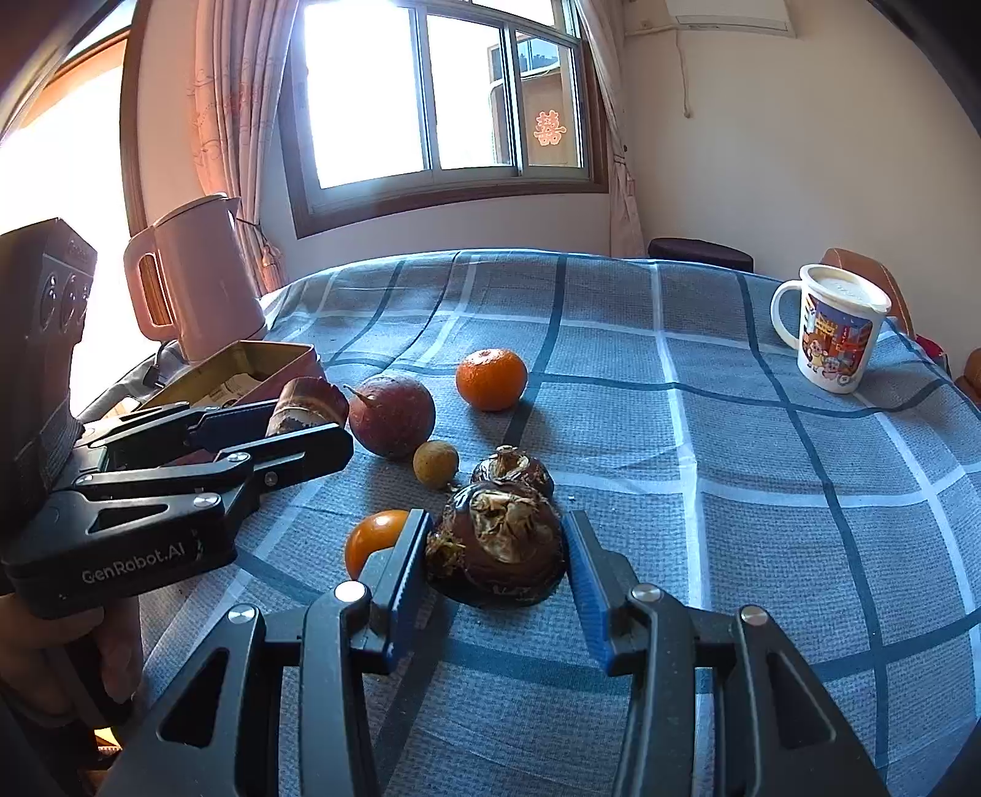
If a bug swapped left and right in a detector, which object would it wrongly call the left one, the pink kettle or the small brown husked fruit at pixel 437,460? Answer in JSON. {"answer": "the small brown husked fruit"}
Which object has less sideways clearance from the picture's right border, the small brown husked fruit at pixel 437,460 or the pink kettle? Answer in JSON. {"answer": "the small brown husked fruit"}
If a ripple spread out evenly in all directions from the camera, which object would it pass second, the pink kettle or the mandarin at pixel 492,377? Answer in JSON. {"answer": "the pink kettle"}
If you slide a card upward over the picture from the bottom, which of the small brown husked fruit at pixel 437,460 or the pink kettle disappears later? Answer in JSON. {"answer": "the pink kettle"}
For a close-range photo scan at the same distance, which of the mandarin at pixel 492,377 or the small brown husked fruit at pixel 437,460 would take fewer shots to cover completely? Answer in JSON. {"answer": "the small brown husked fruit"}
If I'm setting the small brown husked fruit at pixel 437,460 down, will it need more room than the mandarin at pixel 492,377? Answer in JSON. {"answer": "no"}
